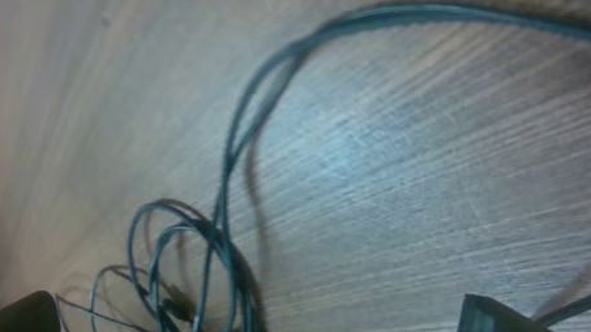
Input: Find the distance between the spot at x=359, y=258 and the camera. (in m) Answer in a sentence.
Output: The camera is 0.189 m from the spot at x=359, y=258.
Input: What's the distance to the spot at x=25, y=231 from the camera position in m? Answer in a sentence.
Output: Its depth is about 0.512 m.
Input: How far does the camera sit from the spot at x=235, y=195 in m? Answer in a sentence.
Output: That's 0.230 m.
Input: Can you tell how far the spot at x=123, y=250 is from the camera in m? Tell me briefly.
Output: Approximately 0.342 m.
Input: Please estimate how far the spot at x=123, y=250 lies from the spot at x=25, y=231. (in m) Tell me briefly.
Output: Roughly 0.264 m in a straight line.
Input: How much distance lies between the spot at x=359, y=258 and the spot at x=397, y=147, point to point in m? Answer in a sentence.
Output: It comes to 0.055 m.
